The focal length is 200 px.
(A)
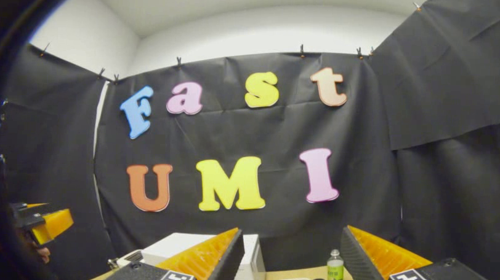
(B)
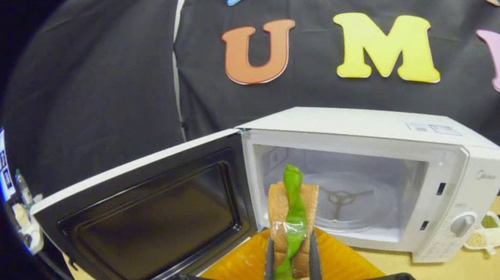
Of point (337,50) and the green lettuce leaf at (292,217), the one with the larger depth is point (337,50).
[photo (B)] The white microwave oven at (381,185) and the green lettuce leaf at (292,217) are 406 millimetres apart.
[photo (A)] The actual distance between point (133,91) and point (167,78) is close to 254 millimetres.
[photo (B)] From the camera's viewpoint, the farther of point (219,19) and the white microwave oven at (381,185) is point (219,19).
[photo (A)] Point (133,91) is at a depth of 1076 millimetres.
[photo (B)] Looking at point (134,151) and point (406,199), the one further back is point (134,151).
